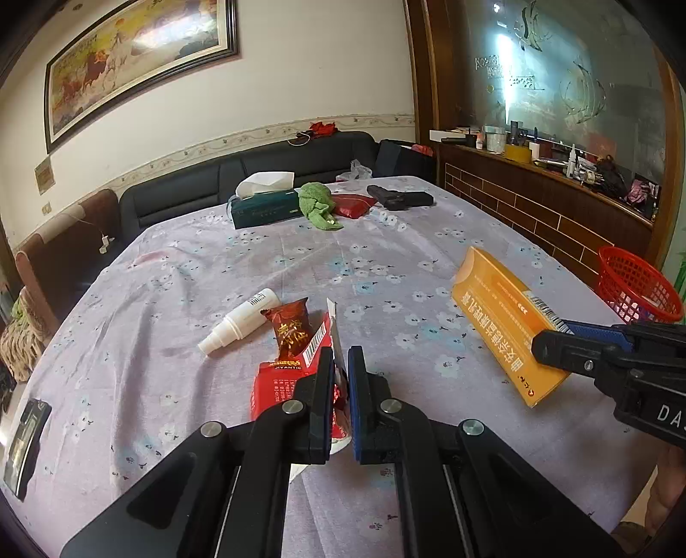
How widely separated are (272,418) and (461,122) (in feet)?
5.20

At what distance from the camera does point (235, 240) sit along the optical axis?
1.536ft

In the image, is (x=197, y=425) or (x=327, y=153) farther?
(x=327, y=153)

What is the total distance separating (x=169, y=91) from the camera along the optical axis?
44.59 inches

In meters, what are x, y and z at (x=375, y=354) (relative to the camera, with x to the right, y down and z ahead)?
(0.030, 0.062, 0.230)

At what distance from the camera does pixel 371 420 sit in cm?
7.4

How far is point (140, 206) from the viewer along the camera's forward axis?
1.31 metres

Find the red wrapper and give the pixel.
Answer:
(279,381)

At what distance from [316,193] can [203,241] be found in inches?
9.91

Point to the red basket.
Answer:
(634, 292)

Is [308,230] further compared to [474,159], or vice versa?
[474,159]

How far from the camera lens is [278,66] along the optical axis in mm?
1244

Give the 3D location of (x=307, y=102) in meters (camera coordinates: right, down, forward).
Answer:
(-0.229, -1.211, 1.430)

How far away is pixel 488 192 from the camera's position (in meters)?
0.89

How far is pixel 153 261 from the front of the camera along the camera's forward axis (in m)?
0.44

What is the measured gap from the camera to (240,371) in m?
0.22

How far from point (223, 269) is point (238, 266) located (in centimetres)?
2.5

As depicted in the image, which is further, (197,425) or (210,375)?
(210,375)

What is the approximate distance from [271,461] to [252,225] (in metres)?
0.51
